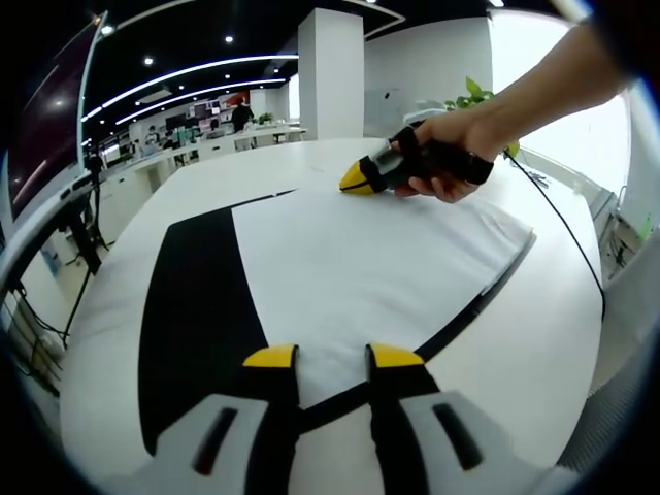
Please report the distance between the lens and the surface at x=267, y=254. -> Estimated at 0.205 m.
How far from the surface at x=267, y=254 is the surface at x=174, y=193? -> 0.414 m or so.
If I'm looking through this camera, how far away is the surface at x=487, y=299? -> It's roughly 0.149 m from the lens.
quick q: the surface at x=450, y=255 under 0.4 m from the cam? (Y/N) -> Y
